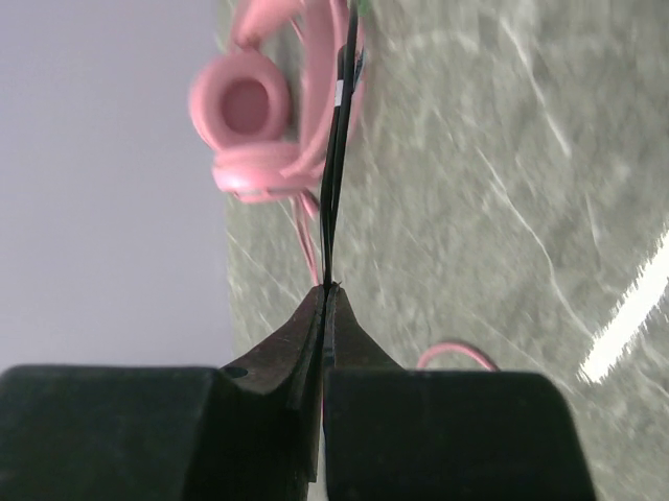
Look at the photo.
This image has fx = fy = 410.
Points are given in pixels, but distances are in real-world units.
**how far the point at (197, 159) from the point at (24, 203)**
The vector from the point at (197, 159) to the point at (24, 203) has a length of 0.255 metres.

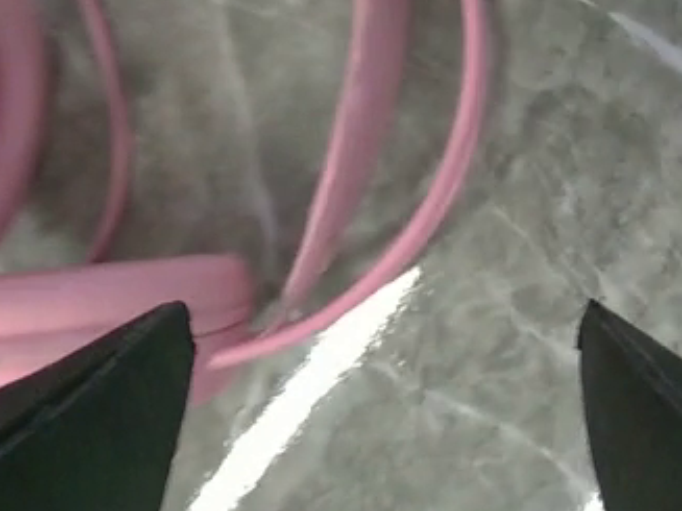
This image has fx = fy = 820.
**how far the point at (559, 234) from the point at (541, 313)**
The vector from the point at (559, 234) to the point at (541, 313) has a length of 0.025 metres.

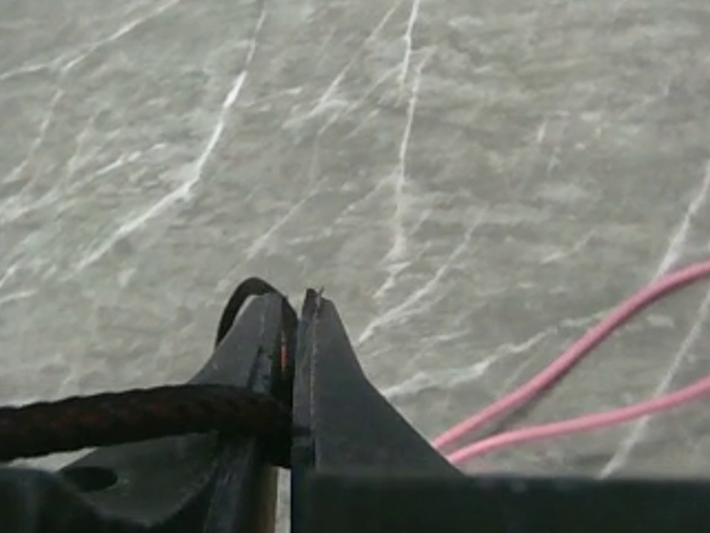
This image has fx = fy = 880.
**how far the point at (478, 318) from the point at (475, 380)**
The vector from the point at (478, 318) to the point at (475, 380) has a length of 0.028 metres.

